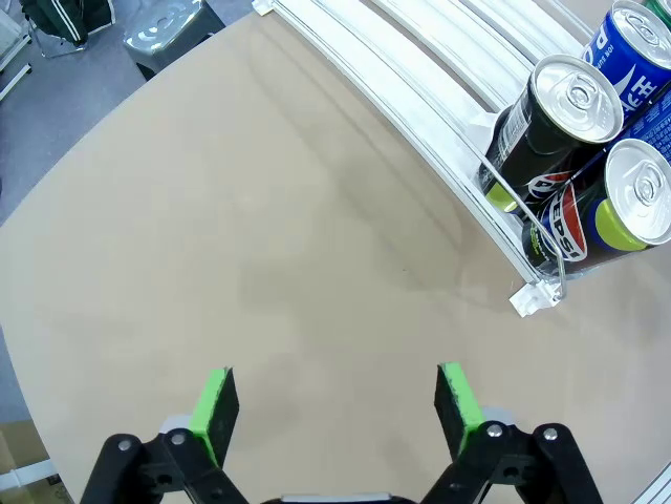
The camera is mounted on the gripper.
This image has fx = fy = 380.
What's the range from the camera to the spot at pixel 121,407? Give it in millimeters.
266 millimeters.
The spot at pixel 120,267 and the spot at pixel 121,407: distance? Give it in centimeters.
12.1 centimeters.
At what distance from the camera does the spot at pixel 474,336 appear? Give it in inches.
9.8 inches.
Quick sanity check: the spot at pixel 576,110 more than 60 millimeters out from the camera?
Yep.
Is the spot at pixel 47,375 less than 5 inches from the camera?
Nope.
